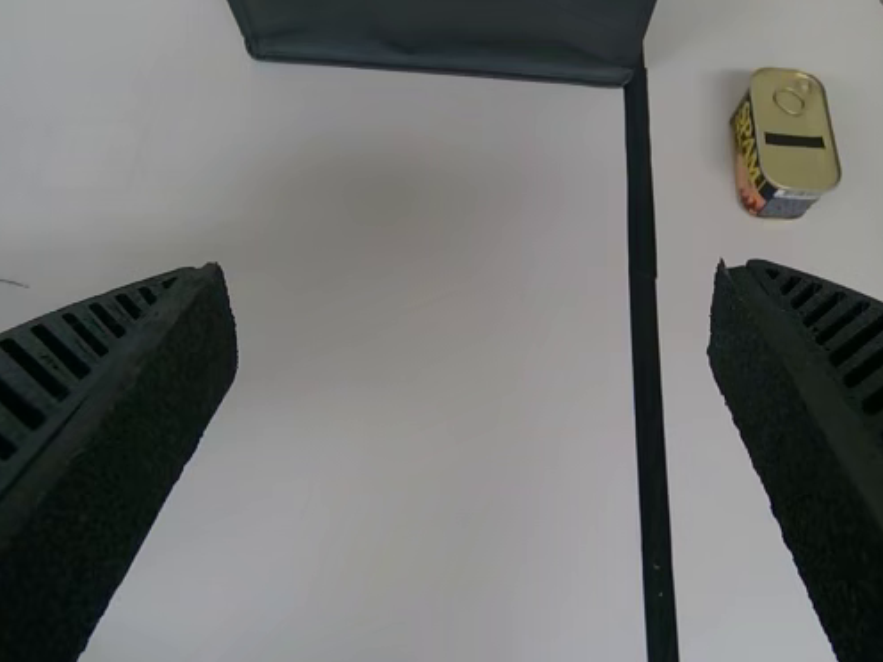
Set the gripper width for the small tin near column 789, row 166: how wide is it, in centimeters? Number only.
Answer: 6.5
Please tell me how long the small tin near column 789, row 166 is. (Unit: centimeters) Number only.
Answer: 10.5
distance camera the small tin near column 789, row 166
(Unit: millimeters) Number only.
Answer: 463
